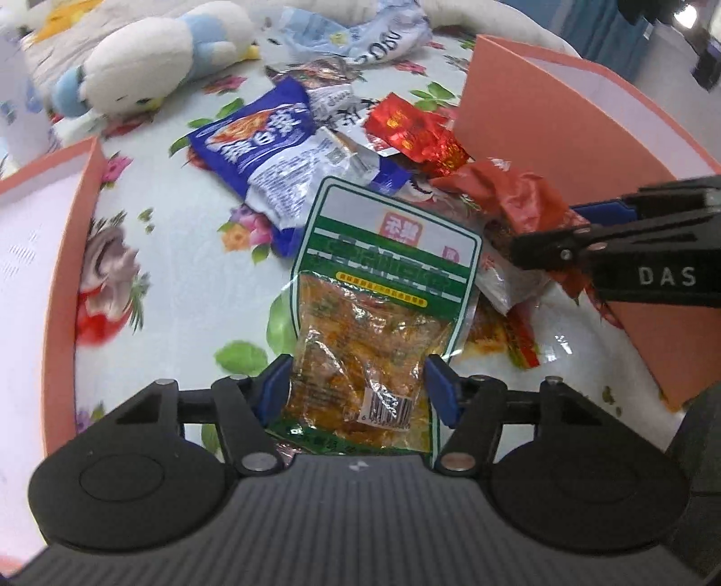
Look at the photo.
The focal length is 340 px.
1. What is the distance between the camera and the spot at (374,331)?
That's 0.157m.
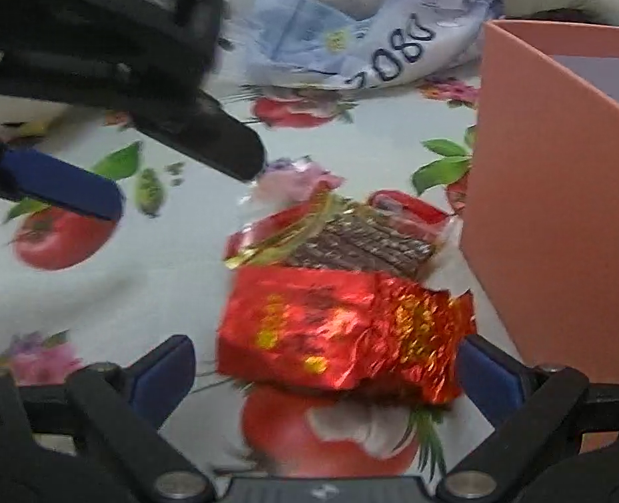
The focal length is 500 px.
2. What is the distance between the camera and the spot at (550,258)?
That's 0.160m.
